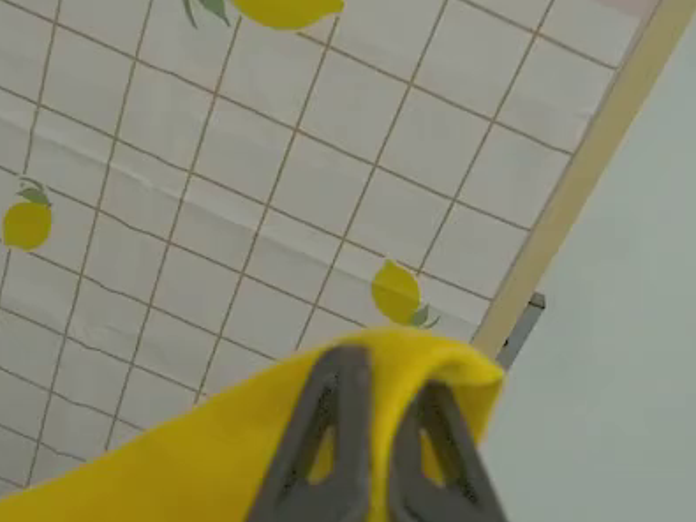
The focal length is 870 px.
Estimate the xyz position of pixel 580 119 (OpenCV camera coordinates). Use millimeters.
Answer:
(124, -75, 464)

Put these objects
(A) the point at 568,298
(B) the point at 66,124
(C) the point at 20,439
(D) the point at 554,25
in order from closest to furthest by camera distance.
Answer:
(D) the point at 554,25 → (B) the point at 66,124 → (C) the point at 20,439 → (A) the point at 568,298

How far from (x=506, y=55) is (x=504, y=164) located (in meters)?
0.060

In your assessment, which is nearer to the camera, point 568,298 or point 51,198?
point 51,198

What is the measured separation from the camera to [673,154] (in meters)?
0.648

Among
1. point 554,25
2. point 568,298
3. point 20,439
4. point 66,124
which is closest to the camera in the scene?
point 554,25

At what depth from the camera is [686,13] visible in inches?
17.20

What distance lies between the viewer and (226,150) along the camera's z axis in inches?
19.87

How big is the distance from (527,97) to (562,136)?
0.029 m

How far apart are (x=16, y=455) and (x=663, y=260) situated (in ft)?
1.702

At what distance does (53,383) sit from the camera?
23.59 inches

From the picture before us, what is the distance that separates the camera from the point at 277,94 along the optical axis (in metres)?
0.486

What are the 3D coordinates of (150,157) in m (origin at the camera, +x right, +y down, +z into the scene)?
(-0.117, -0.061, 0.514)

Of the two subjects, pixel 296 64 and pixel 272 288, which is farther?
pixel 272 288

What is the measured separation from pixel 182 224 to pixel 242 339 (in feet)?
0.278

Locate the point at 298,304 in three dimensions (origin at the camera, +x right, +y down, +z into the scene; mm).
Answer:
(-31, 28, 540)

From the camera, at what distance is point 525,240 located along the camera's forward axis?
0.500 meters

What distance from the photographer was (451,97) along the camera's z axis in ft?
1.547

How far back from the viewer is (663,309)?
0.701 m

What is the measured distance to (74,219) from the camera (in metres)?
0.542

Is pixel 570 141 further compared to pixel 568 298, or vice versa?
pixel 568 298

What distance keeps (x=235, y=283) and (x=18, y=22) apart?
0.196 metres

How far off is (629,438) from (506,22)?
17.57 inches
